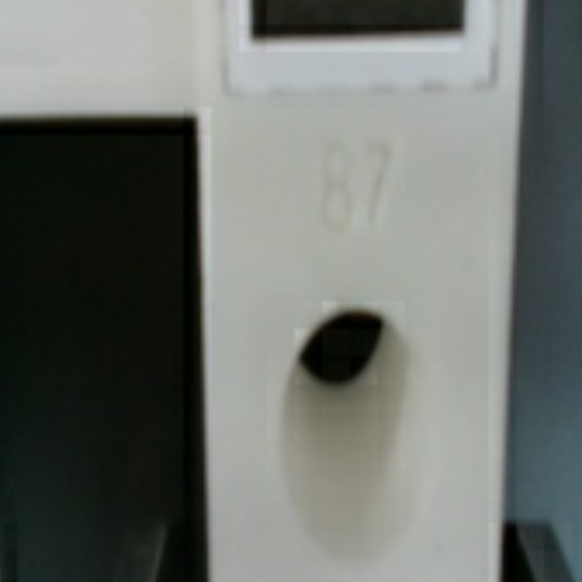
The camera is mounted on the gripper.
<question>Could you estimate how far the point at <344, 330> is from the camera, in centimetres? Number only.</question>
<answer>7.5</answer>
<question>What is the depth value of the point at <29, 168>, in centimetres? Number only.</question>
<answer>8.5</answer>
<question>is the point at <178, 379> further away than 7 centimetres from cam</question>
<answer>Yes</answer>
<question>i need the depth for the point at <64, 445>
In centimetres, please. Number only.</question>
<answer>9.1</answer>
